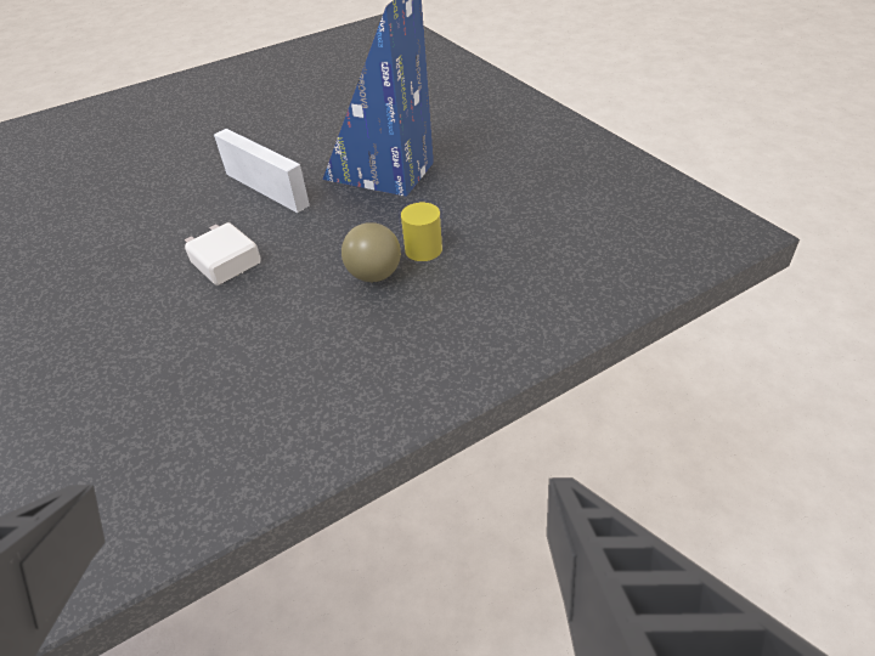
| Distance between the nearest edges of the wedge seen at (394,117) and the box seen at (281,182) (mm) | 35 |
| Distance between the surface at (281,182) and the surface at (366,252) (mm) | 136 |
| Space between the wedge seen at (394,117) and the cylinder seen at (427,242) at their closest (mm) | 62 |
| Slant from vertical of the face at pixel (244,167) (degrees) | 0 |
